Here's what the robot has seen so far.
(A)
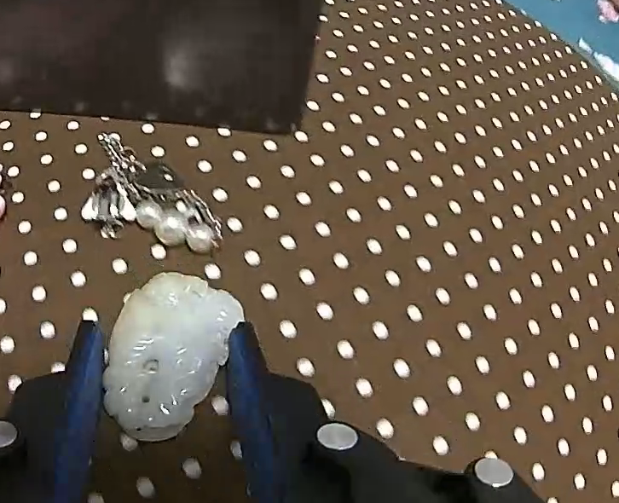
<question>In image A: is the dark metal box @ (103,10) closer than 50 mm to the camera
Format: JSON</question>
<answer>{"result": false}</answer>
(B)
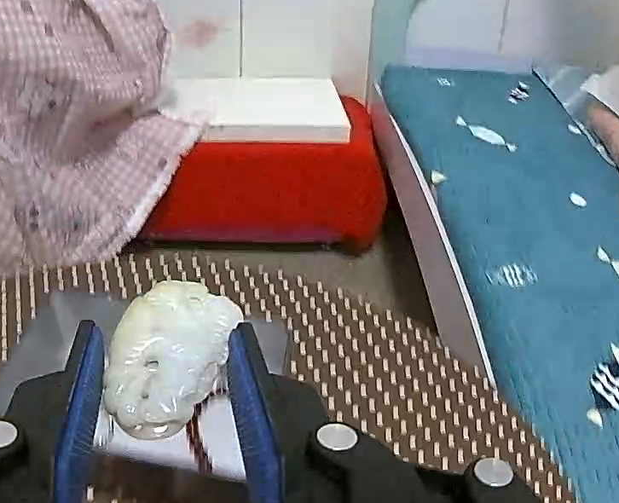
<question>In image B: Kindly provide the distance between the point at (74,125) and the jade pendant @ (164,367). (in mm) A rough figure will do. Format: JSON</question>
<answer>{"result_mm": 991}</answer>
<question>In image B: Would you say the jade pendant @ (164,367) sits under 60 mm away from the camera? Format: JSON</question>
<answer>{"result": false}</answer>
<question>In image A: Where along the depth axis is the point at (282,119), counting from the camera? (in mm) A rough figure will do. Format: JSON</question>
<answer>{"result_mm": 171}</answer>
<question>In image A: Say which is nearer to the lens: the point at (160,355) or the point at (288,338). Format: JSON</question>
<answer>{"result": "point at (160,355)"}</answer>
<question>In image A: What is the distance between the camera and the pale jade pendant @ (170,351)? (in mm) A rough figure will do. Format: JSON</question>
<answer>{"result_mm": 112}</answer>
